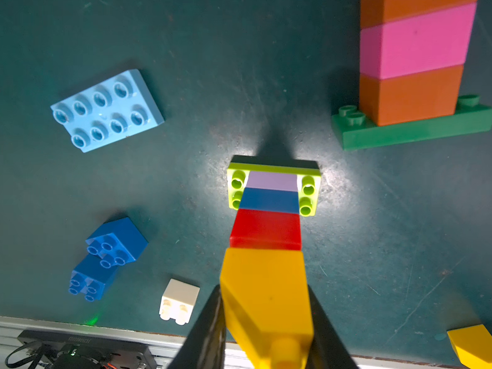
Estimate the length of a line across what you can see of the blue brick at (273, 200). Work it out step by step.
Physical size ≈ 3.0 cm
Opposite edges: (242, 198), (298, 203)
Size in the image = √((298 - 242)² + (203 - 198)²) = 56 px
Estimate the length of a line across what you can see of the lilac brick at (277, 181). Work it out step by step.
Physical size ≈ 2.9 cm
Opposite edges: (248, 179), (296, 183)
Size in the image = √((296 - 248)² + (183 - 179)²) = 48 px
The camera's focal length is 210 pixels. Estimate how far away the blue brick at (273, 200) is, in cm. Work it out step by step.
Depth = focal length × physical size / size in the image = 210 × 3.0 / 56 = 11.2 cm
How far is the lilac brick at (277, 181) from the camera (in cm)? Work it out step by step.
Depth = focal length × physical size / size in the image = 210 × 2.9 / 48 = 12.7 cm
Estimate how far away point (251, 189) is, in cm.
11.7
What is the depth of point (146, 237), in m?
0.197
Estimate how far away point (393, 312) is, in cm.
20.7
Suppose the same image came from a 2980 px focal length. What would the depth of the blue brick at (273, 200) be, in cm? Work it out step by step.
Depth = focal length × physical size / size in the image = 2980 × 3.0 / 56 = 159.6 cm
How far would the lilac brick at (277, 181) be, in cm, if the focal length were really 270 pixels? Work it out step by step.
Depth = focal length × physical size / size in the image = 270 × 2.9 / 48 = 16.3 cm
